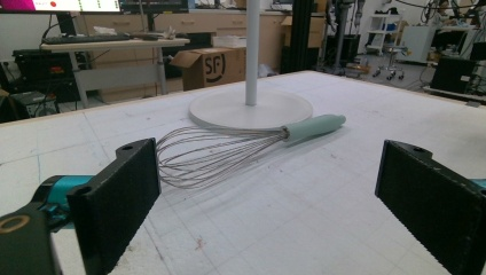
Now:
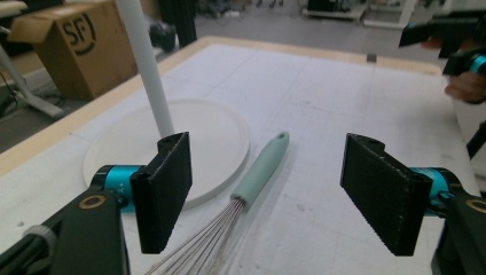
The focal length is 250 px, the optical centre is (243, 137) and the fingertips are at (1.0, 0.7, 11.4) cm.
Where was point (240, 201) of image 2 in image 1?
[285, 132]
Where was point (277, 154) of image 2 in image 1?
[329, 122]
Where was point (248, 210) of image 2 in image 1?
[289, 146]
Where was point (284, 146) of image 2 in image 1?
[338, 121]
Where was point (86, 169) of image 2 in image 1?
[192, 106]
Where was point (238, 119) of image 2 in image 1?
[308, 105]
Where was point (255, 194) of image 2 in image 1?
[299, 138]
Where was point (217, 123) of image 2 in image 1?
[290, 104]
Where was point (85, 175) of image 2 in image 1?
[190, 109]
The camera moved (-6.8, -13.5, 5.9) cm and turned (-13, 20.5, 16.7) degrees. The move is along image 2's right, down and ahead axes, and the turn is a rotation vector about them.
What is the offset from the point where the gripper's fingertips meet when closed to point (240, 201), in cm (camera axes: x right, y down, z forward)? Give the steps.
In image 1: (285, 132)
Lens distortion: small
Without the rotation = (285, 132) rotated by (13, -20.5, -16.7) degrees = (183, 75)
Disparity in y = 75 - 201 = -126 px
Pixels from centre = 75 - 137 = -62 px
Depth = (focal length × move down - pixels from centre × move ahead) / disparity = (250 × (-13.5) - (-62) × 5.9) / (-126) = (-3375 - (-365.8)) / (-126) = -3009.2 / (-126) = 23.9 cm
Right of the camera = (x - centre x) × depth / focal length = (240 - 243) × 23.9 / 250 = -0.3 cm
Down from the camera = (y - centre y) × depth / focal length = (201 - 137) × 23.9 / 250 = 6.1 cm
From the fingertips = (right, down, depth) - fingertips = (-0.3, 6.1, 23.9) - (1.0, 0.7, 11.4) = (-1.3, 5.4, 12.5) cm
Between the fingers? no
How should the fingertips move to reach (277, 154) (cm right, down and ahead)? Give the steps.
In image 1: (329, 122)
Lens distortion: small
Without the rotation = (329, 122) rotated by (13, -20.5, -16.7) degrees = (223, 54)
Disparity in y = 54 - 154 = -100 px
Pixels from centre = 54 - 137 = -83 px
Depth = (focal length × move down - pixels from centre × move ahead) / disparity = (250 × (-13.5) - (-83) × 5.9) / (-100) = (-3375 - (-489.7)) / (-100) = -2885.3 / (-100) = 28.9 cm
Right of the camera = (x - centre x) × depth / focal length = (277 - 243) × 28.9 / 250 = 3.9 cm
Down from the camera = (y - centre y) × depth / focal length = (154 - 137) × 28.9 / 250 = 2.0 cm
From the fingertips = (right, down, depth) - fingertips = (3.9, 2.0, 28.9) - (1.0, 0.7, 11.4) = (2.9, 1.3, 17.5) cm
Between the fingers? no
